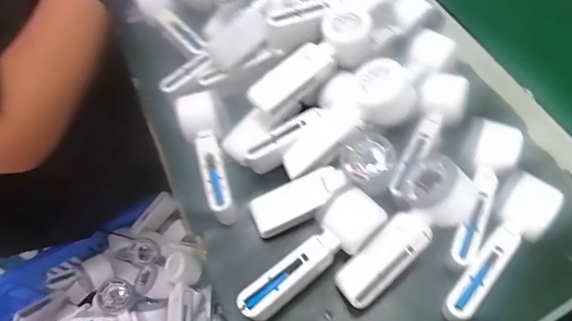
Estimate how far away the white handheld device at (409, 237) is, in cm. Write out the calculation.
Opposite edges: (337, 288), (464, 173)
Real span ≈ 17.0 cm
Span in pixels = √((464 - 337)² + (288 - 173)²) = 171 px
Focal length ≈ 420 px
Depth = focal length × real span / span in pixels = 420 × 17.0 / 171 = 41.8 cm
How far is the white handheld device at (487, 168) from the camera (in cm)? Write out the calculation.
Opposite edges: (488, 120), (462, 268)
Real span ≈ 15.7 cm
Span in pixels = √((488 - 462)² + (268 - 120)²) = 150 px
Depth = focal length × real span / span in pixels = 420 × 15.7 / 150 = 44.0 cm
